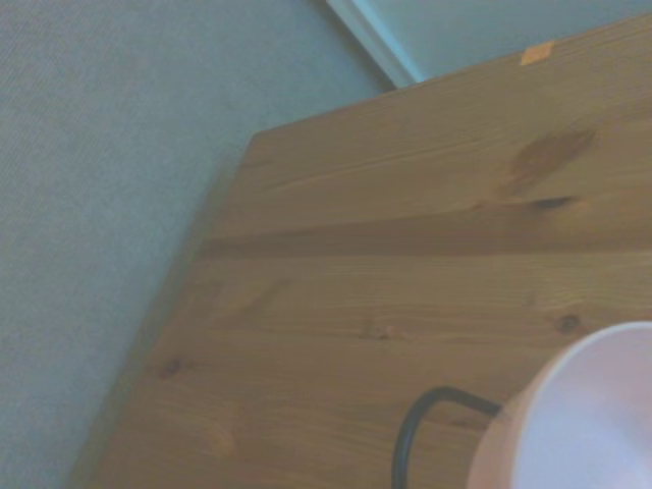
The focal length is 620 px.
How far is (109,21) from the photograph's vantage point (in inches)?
25.87

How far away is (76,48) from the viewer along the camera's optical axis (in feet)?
2.065

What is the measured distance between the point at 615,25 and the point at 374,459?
0.307 m

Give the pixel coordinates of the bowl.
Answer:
(586, 417)

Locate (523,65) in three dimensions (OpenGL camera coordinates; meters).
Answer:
(0.138, 0.127, -0.439)

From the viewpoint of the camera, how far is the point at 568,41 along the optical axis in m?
0.421

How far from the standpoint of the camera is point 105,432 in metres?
0.630

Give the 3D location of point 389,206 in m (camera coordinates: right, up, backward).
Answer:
(0.048, 0.030, -0.456)

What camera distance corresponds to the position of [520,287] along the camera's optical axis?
34.8 centimetres

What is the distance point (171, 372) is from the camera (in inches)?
20.97

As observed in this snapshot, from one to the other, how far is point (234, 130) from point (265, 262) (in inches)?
11.66

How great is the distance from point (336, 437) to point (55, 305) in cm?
34.8

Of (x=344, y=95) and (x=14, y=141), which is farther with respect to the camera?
(x=344, y=95)

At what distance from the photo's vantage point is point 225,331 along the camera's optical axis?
1.679 ft

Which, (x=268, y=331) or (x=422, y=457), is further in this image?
(x=268, y=331)

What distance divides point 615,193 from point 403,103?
215mm

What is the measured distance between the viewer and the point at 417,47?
2.978 feet

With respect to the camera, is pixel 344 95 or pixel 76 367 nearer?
pixel 76 367
